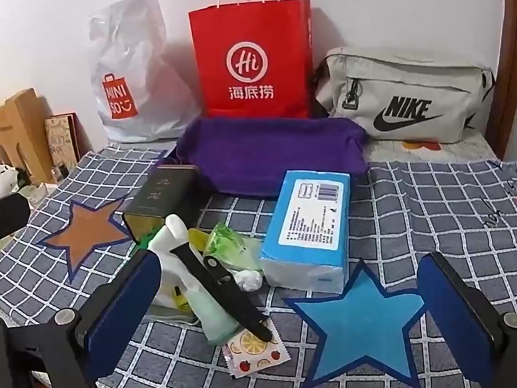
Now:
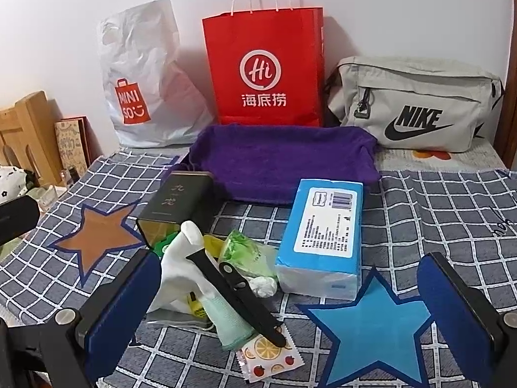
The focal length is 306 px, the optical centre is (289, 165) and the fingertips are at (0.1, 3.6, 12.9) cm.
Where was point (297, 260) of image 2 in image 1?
[282, 253]
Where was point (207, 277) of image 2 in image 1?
[191, 271]
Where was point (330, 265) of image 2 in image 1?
[316, 258]
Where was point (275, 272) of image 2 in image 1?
[260, 265]
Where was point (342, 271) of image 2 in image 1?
[328, 264]
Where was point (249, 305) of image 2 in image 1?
[234, 299]
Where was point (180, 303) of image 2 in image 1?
[165, 297]
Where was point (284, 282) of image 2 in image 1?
[270, 276]
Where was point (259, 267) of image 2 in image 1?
[244, 261]
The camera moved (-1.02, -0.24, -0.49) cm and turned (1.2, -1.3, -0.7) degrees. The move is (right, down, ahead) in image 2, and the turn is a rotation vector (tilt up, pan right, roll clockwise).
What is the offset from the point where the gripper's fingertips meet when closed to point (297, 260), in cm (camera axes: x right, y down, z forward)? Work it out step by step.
Same point in image 1: (282, 253)
Lens distortion: small
Without the rotation = (282, 253) rotated by (-1.2, 1.3, 0.7) degrees = (288, 260)
Parallax in x = 288 − 297 = -9 px, too small to triangulate
Depth by eye ≈ 31.3 cm
Right of the camera ≈ 0.9 cm
Down from the camera ≈ 10.1 cm
Offset = (right, down, depth) − fingertips = (0.9, 10.1, 31.3) − (0.1, 3.6, 12.9) = (0.8, 6.5, 18.4) cm
Would the fingertips close on that exact spot? no
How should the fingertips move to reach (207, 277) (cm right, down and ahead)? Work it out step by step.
Same point in image 1: (191, 271)
Lens distortion: too large to triangulate
Depth by eye ≈ 28.8 cm
Right of the camera ≈ -8.3 cm
Down from the camera ≈ 11.3 cm
Offset = (right, down, depth) − fingertips = (-8.3, 11.3, 28.8) − (0.1, 3.6, 12.9) = (-8.4, 7.7, 15.9) cm
Would the fingertips close on that exact spot? no
